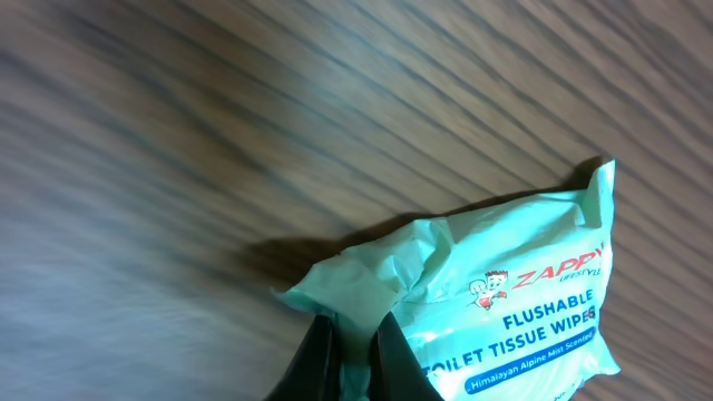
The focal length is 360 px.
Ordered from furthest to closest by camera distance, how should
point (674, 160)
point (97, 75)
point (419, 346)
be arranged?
point (674, 160) → point (419, 346) → point (97, 75)

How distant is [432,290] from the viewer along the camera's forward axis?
0.346 feet

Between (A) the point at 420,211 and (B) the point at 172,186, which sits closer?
(B) the point at 172,186

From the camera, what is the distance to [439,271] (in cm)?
10.5

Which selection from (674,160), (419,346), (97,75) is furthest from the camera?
(674,160)

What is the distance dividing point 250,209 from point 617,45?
127 mm

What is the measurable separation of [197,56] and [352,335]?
0.244ft

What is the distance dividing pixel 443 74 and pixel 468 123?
0.017 m

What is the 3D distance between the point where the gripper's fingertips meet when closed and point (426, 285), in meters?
0.026

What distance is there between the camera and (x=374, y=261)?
0.328 feet

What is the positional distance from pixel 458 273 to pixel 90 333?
0.336 ft

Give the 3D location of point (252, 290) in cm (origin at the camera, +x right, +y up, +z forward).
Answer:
(-2.9, -2.6, 10.4)

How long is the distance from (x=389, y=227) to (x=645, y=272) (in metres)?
0.122

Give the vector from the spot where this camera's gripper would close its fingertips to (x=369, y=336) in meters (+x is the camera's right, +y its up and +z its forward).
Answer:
(0.004, 0.004, -0.014)

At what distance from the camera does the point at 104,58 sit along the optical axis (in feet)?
0.260

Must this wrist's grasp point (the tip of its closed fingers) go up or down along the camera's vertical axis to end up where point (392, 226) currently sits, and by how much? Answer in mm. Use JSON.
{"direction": "up", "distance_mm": 26}

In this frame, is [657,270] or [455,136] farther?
[657,270]

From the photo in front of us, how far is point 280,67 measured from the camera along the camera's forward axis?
9.0 cm

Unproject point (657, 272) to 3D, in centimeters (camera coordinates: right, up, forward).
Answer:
(13.1, -3.2, 15.4)

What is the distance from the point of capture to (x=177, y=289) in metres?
0.098

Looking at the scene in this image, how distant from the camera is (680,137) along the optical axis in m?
0.136

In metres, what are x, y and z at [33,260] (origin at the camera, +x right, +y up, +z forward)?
(-0.077, -0.015, 0.086)

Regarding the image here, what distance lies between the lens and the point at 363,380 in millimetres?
82

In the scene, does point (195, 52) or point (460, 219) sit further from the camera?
point (460, 219)

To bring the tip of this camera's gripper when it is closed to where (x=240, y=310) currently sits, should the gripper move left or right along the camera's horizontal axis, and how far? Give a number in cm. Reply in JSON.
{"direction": "left", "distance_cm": 3.3}

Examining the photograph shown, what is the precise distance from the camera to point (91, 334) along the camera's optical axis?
0.095 m

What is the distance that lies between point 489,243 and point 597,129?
58 millimetres
